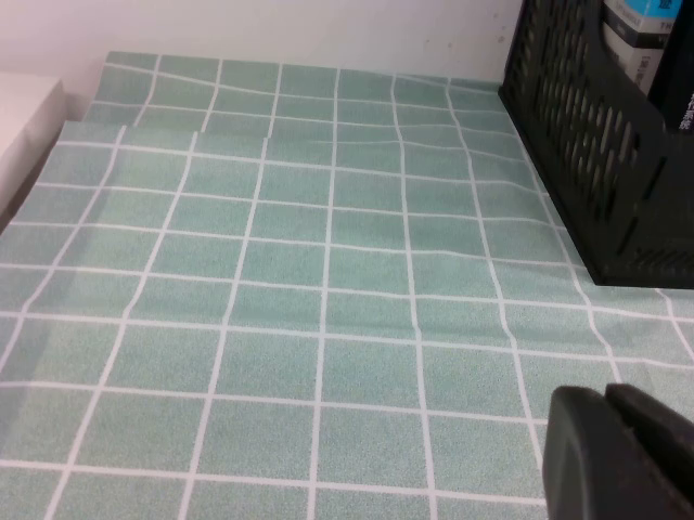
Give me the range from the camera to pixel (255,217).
Approx. 45.7 cm.
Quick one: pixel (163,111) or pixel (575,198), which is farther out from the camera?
Pixel (163,111).
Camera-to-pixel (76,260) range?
Approx. 40.4 cm.
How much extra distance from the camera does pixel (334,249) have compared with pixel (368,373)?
Approx. 8.0 cm.
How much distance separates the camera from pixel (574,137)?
Approx. 49.0 cm.
